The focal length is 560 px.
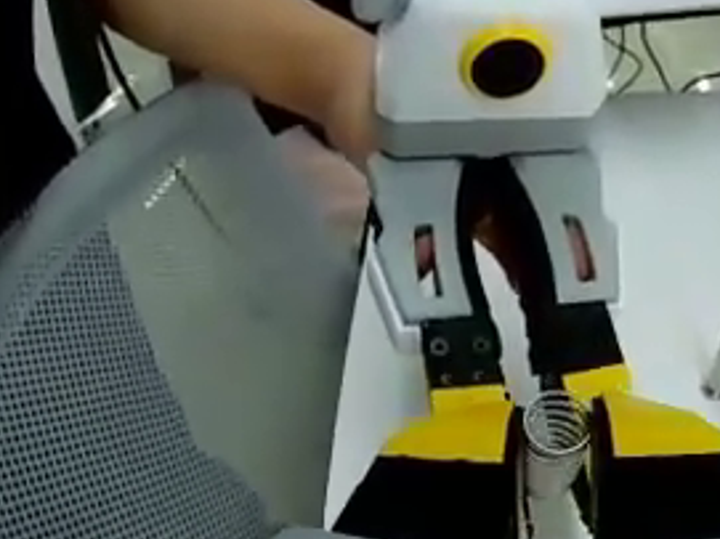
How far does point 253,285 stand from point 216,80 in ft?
0.406

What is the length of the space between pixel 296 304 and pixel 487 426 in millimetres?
264

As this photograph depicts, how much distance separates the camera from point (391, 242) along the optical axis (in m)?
0.191

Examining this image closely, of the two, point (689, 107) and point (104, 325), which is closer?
point (104, 325)

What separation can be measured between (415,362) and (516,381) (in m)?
0.062

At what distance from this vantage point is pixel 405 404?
318mm

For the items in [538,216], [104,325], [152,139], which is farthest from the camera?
[152,139]

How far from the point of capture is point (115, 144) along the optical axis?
26.8cm

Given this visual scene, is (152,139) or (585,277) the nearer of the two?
(585,277)

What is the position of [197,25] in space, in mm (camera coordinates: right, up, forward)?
(-95, 123, 277)

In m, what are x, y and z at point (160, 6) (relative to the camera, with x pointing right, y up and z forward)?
(-0.121, 0.136, 0.281)

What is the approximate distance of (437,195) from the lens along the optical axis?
191 mm

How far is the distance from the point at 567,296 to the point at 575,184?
4.1cm

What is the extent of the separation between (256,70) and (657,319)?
279mm

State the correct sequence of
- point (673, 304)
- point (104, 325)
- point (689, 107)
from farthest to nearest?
point (689, 107), point (673, 304), point (104, 325)

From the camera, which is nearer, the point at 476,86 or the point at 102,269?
the point at 476,86

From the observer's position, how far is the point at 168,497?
0.241 m

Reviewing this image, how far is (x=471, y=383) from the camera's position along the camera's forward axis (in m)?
0.170

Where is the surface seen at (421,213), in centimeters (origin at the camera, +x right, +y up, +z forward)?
(2.1, 1.9, 19.1)

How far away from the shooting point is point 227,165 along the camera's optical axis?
0.334 m

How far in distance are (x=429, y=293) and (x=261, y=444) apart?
0.541 feet

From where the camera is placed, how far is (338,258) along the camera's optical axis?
408 mm

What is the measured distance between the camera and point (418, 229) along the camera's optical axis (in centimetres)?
19.1
